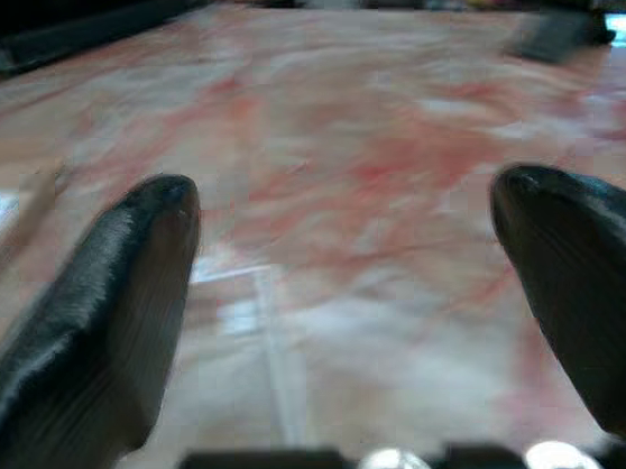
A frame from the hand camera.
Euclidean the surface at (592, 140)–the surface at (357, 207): 19.4 cm
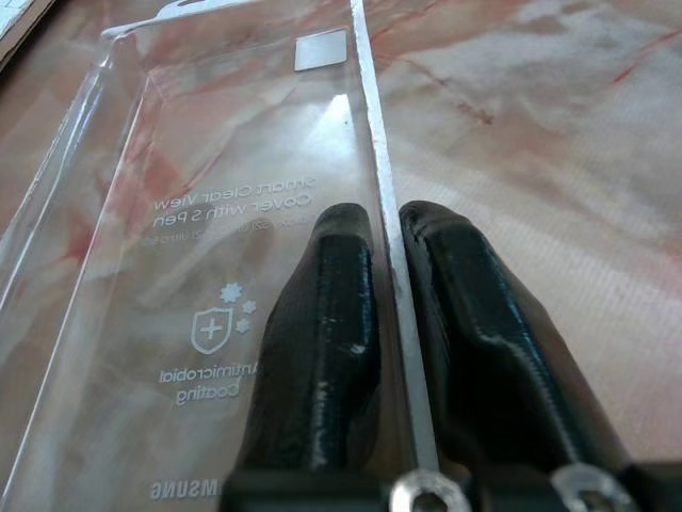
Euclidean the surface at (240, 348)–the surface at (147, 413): 2.5 cm
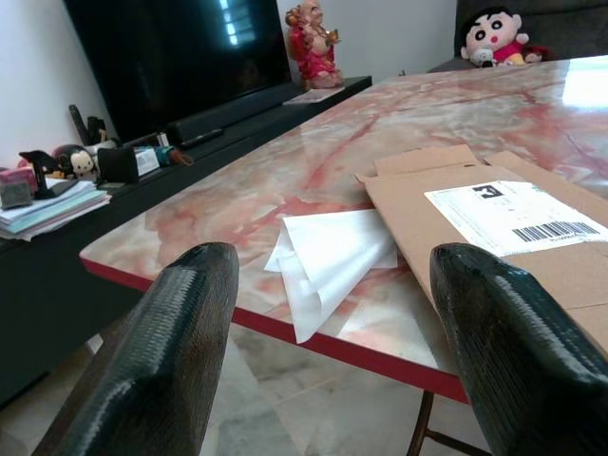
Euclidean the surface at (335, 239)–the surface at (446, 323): 20.3 cm
